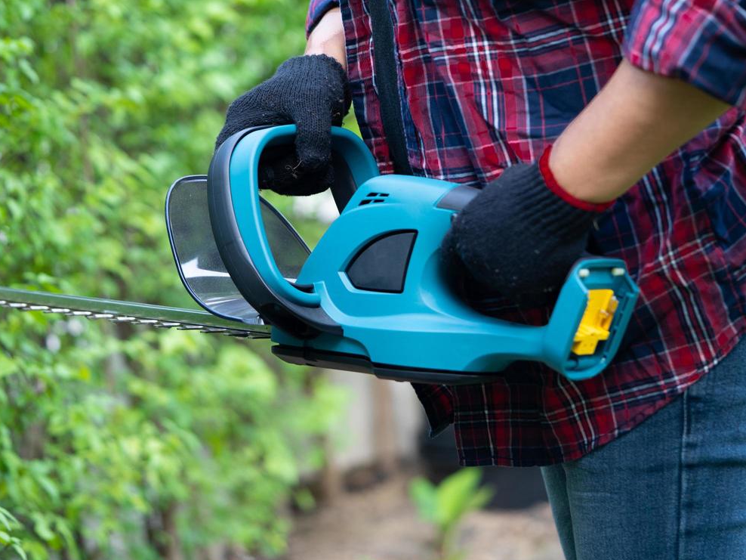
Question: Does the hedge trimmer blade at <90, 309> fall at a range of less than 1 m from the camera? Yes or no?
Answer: No

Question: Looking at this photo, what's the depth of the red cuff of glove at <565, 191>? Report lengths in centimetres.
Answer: 135.9 cm

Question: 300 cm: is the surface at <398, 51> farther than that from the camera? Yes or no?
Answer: No

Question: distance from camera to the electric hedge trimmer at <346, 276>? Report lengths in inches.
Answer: 60.1 in

